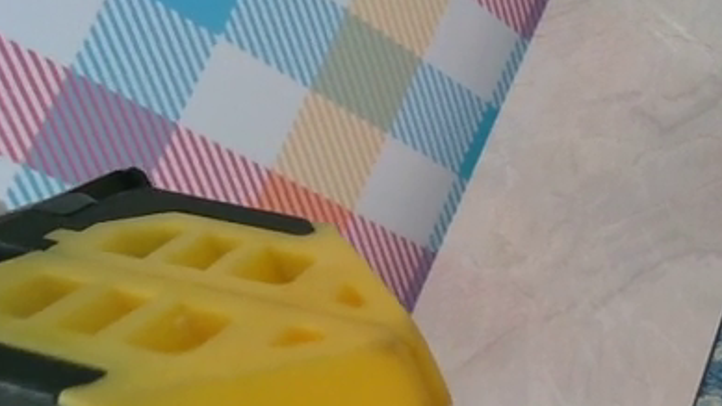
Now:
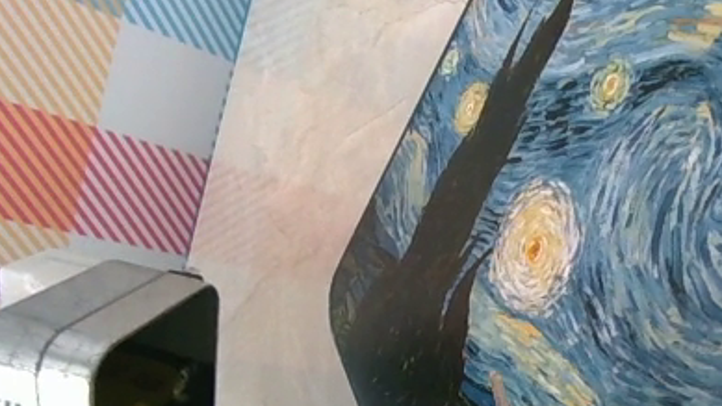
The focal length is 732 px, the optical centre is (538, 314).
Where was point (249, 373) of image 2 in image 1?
[487, 403]
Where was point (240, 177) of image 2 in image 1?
[477, 257]
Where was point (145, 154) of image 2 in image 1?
[382, 237]
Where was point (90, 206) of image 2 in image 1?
hidden
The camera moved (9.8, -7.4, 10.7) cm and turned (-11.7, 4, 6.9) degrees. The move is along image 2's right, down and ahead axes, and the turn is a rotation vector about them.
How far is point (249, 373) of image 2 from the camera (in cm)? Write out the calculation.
Match in image 1: (487, 403)
Lens distortion: small
Corrected for the turn = (487, 403) rotated by (11.7, -4, -6.9) degrees = (438, 262)
Shift in x = 438 − 249 = 189 px
Pixels from centre = 438 − 538 = -100 px
Depth = (focal length × move right − pixels from centre × move ahead) / shift = (732 × 9.8 − (-100) × 10.7) / 189 = (7173.6 − (-1070)) / 189 = 8243.6 / 189 = 43.6 cm
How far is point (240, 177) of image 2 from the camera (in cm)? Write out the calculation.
Match in image 1: (477, 257)
Lens distortion: small
Corrected for the turn = (477, 257) rotated by (11.7, -4, -6.9) degrees = (406, 113)
Shift in x = 406 − 240 = 166 px
Pixels from centre = 406 − 538 = -132 px
Depth = (focal length × move right − pixels from centre × move ahead) / shift = (732 × 9.8 − (-132) × 10.7) / 166 = (7173.6 − (-1412.4)) / 166 = 8586 / 166 = 51.7 cm
